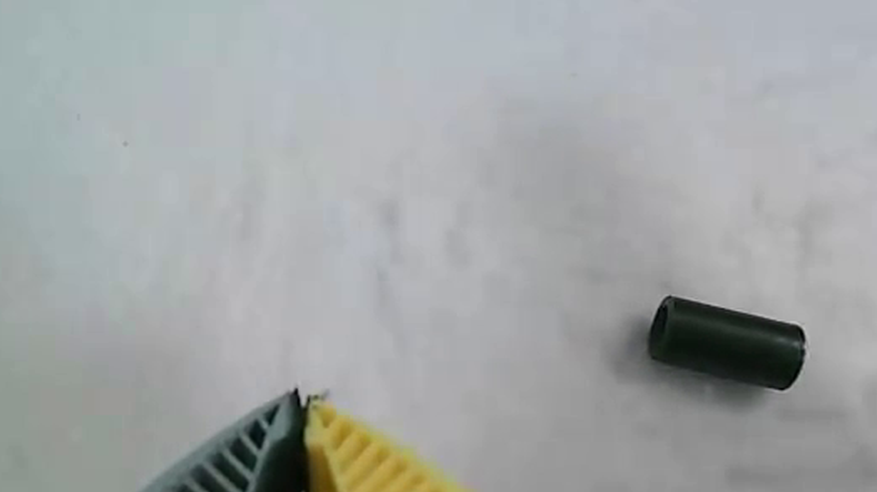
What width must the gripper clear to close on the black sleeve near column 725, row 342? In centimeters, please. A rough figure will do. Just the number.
2
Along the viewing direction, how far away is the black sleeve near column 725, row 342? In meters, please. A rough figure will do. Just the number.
0.20
